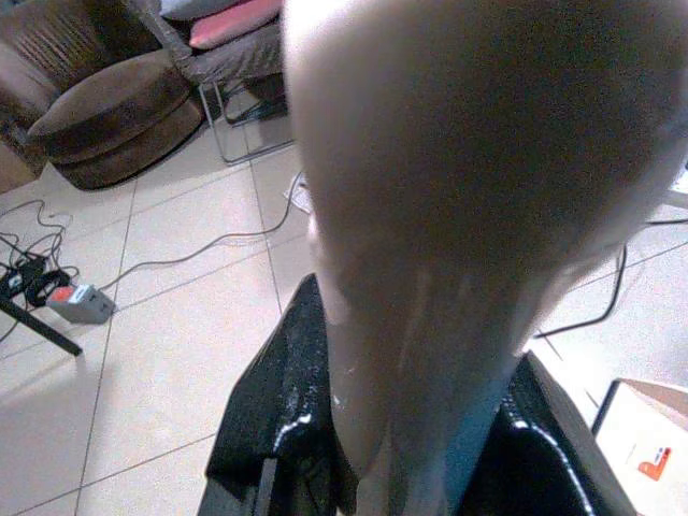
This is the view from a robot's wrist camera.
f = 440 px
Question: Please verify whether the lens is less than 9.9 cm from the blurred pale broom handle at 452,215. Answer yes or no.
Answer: yes

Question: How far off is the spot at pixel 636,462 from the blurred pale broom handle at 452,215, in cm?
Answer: It's about 86.4 cm.

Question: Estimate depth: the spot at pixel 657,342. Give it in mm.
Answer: Looks like 825 mm.

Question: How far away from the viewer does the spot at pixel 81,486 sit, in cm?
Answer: It's 96.4 cm away.

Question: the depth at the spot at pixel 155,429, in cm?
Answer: Maybe 100.1 cm.

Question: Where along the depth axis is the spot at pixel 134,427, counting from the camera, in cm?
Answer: Maybe 102.2 cm.

